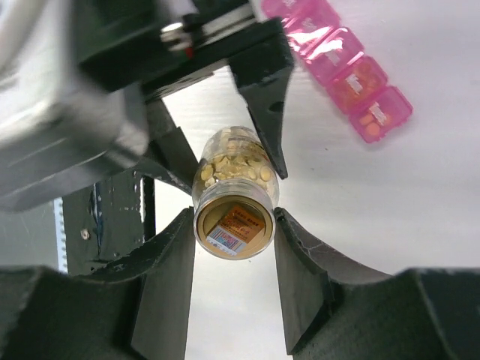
Q1. Need depth of the lid at pixel (231, 229) from the camera.
1. 40mm 2. 74mm 3. 255mm 4. 138mm
A1. 4

Q2. How far is the jar at pixel (235, 191) from the end of the gripper fingers?
1. 45mm 2. 20mm
A2. 2

Q3. How far would my fingertips travel in a straight line to get to the pill box at pixel (353, 74)?
1. 69mm 2. 145mm 3. 305mm
A3. 2

Q4. How far left or right should I steer the arm to line up with the lid at pixel (231, 229) in millimetres?
A4. Left: 2mm

